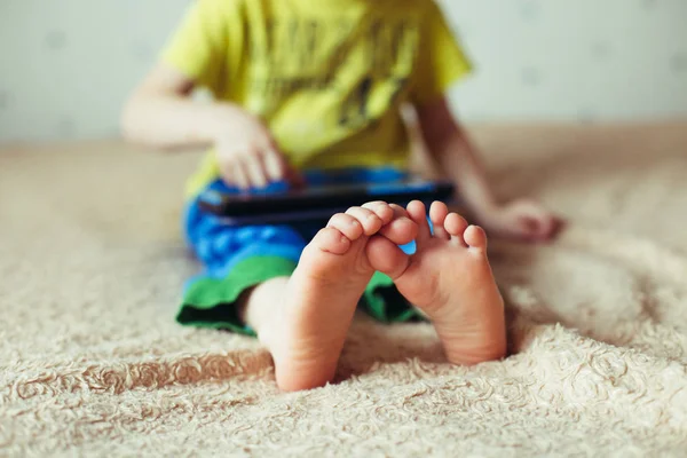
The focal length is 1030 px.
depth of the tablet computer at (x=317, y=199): 97.9 cm
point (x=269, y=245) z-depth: 92.7 cm
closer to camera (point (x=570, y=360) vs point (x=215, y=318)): Point (x=570, y=360)
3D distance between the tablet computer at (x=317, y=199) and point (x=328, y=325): 23.4 cm
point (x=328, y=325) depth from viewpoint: 76.9 cm
